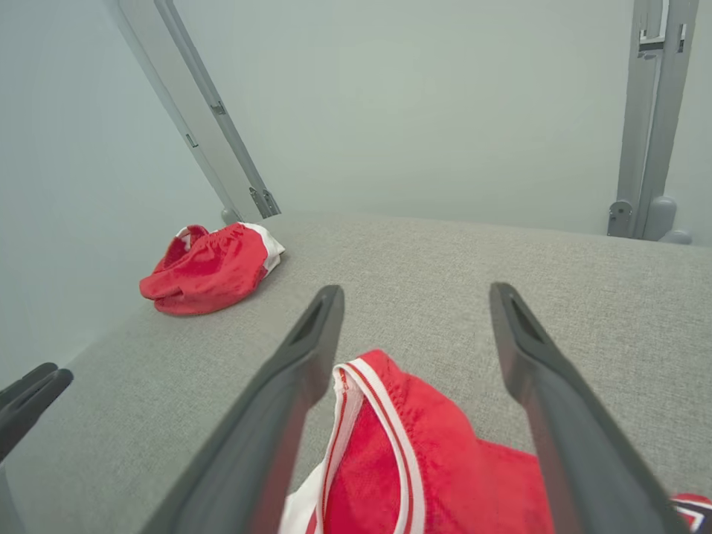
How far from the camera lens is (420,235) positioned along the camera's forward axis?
471 millimetres

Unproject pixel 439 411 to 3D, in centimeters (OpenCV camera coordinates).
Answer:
(5.3, 9.2, 22.8)

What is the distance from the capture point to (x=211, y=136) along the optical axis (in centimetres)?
107.7

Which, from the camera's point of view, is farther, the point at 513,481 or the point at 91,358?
the point at 91,358

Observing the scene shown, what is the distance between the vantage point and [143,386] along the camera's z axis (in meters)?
0.41

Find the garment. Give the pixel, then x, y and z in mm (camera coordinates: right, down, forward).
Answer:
(403, 445), at (27, 101, 206)

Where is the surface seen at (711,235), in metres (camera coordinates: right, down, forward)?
(0.601, -0.054, 0.540)

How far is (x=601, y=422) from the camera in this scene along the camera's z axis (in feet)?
0.20

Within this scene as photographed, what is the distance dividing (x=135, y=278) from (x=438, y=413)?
0.94m

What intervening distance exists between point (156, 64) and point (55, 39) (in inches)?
8.02

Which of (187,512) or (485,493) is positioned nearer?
(187,512)

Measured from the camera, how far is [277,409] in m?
0.07

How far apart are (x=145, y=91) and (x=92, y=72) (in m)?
0.11

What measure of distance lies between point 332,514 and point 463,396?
116mm

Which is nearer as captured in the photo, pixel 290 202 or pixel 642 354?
pixel 642 354

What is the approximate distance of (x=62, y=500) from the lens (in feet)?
1.15

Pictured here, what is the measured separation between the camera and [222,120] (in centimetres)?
109.0

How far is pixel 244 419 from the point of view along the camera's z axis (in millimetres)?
68
